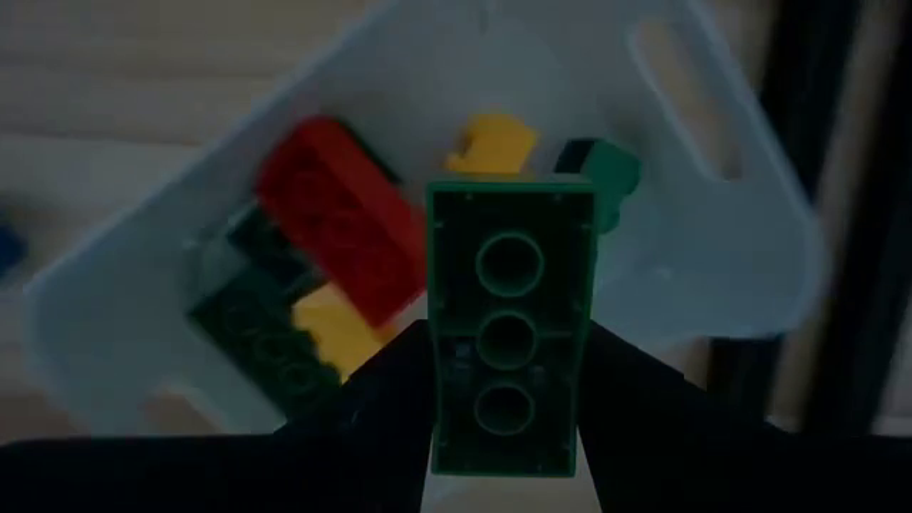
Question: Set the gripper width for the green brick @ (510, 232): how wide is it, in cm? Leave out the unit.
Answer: 3.1

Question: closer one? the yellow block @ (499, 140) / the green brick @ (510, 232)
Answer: green brick

